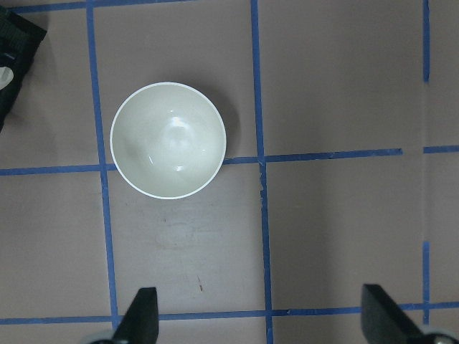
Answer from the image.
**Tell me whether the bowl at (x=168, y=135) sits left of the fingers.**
yes

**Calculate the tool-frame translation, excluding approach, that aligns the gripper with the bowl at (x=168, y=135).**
10.9 centimeters left, then 7.5 centimeters up

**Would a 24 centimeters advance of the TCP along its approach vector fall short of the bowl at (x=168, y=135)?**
yes

